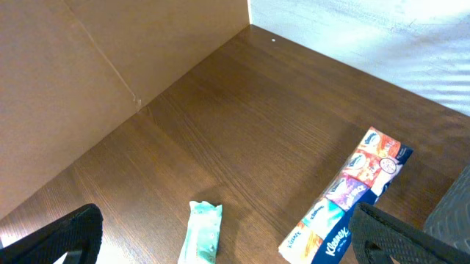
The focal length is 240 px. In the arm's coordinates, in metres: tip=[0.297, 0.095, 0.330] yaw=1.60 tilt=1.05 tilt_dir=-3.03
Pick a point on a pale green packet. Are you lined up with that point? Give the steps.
Pale green packet: at (198, 253)
Going straight down, the gripper lands: below the picture
Error right in the picture ≈ -0.099 m
Error up in the picture ≈ 0.023 m
Picture right, in the arm's axes = (cos(yaw), sin(yaw)) = (cos(1.60), sin(1.60)) = (-0.029, 1.000)
Picture up, in the arm's axes = (-sin(yaw), cos(yaw)) = (-1.000, -0.029)
Move = error right × picture right + error up × picture up = -0.099 × (-0.029, 1.000) + 0.023 × (-1.000, -0.029) = (-0.020, -0.100) m
Goal = tip + move = (0.297, 0.095) + (-0.020, -0.100) = (0.277, -0.005) m
Length of the move = √((-0.020)² + (-0.100)²) = 0.102 m
Lined up (within 0.02 m)? 0.102 ≥ 0.02, so no
